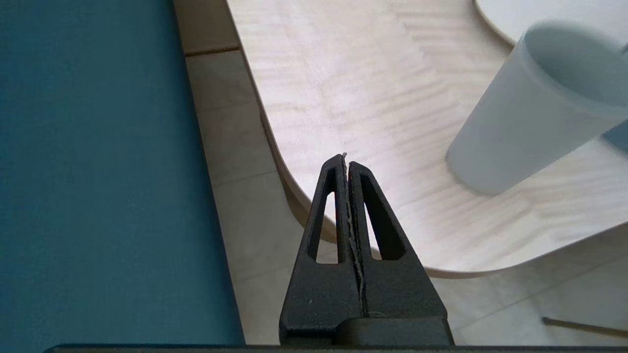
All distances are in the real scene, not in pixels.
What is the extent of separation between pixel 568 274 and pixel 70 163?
141.3 centimetres

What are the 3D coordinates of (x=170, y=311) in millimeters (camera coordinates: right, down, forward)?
(-208, 187, 457)

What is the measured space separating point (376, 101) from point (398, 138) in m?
0.047

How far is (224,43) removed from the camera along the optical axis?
1335 millimetres

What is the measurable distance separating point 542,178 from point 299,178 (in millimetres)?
231

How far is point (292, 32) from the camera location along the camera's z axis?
1.180ft

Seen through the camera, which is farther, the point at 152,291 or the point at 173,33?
the point at 173,33

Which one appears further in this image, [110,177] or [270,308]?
[270,308]

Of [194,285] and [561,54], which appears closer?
[561,54]

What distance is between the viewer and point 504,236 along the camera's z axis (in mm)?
259

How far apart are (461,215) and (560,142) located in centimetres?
8.8

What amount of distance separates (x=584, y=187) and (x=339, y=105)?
0.246m

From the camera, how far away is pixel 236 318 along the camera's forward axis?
504 mm

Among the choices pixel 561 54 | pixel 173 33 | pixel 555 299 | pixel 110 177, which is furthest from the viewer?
pixel 555 299

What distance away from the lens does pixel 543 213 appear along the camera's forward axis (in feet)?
0.908

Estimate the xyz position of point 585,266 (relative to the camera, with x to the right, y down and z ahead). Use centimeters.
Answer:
(92.2, 28.9, 107.8)

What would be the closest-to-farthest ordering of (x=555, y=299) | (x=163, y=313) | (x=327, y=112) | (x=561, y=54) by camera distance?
(x=561, y=54), (x=327, y=112), (x=163, y=313), (x=555, y=299)

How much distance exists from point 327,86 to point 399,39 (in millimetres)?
128

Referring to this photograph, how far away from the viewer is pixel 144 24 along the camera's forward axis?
0.752 metres

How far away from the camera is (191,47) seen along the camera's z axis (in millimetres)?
1296

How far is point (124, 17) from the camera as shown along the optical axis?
75.7 centimetres

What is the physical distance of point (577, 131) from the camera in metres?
0.192

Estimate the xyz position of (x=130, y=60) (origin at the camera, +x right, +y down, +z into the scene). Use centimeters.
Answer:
(-40.2, -26.5, 69.2)
